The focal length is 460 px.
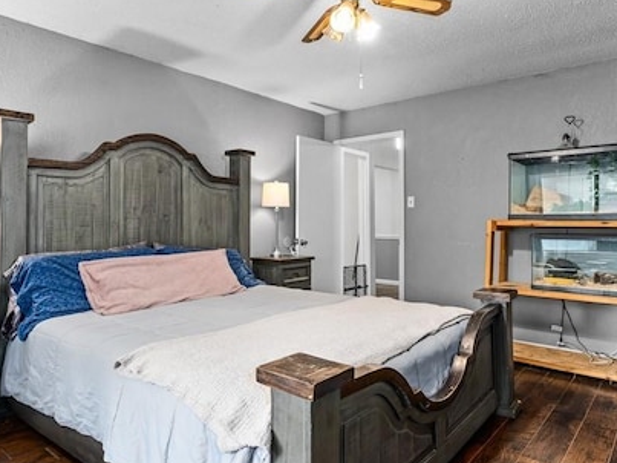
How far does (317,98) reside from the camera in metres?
4.79

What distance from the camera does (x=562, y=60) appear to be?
3810mm

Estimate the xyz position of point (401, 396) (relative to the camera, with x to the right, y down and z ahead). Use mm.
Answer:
(340, 610, 1741)

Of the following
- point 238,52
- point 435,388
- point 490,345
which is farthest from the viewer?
point 238,52

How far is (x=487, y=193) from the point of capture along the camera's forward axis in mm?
4398

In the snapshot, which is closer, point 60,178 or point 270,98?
point 60,178

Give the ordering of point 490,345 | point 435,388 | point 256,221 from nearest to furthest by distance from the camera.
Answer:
point 435,388, point 490,345, point 256,221

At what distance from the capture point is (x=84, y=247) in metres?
3.00

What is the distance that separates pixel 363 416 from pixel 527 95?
3.61 meters

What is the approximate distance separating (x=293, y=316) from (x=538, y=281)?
2.43 m

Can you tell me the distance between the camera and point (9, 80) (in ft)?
9.14

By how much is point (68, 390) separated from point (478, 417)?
200cm

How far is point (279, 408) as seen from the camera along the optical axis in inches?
50.5

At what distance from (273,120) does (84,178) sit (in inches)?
88.1

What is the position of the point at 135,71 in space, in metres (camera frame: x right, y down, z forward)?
(-1.34, -1.23, 3.48)

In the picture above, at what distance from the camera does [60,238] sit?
9.40ft

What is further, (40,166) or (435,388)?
(40,166)

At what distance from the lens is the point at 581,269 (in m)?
3.75

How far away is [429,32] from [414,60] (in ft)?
1.71

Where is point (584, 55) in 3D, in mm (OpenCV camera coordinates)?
(2097, -1344, 3723)

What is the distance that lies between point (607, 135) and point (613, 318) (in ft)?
4.72

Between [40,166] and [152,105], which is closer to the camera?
[40,166]

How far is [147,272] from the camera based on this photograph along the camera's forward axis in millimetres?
2732
